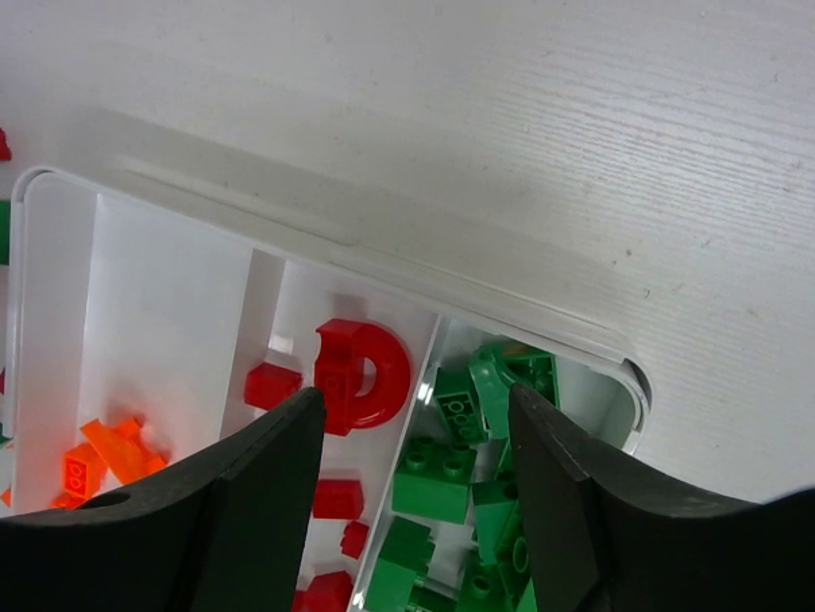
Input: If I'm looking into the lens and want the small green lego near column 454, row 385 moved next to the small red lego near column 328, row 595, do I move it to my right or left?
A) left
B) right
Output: B
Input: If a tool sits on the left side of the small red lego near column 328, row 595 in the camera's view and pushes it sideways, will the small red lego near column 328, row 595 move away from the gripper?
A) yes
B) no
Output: B
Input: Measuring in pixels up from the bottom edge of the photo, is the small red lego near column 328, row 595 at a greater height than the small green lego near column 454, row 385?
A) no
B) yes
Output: A
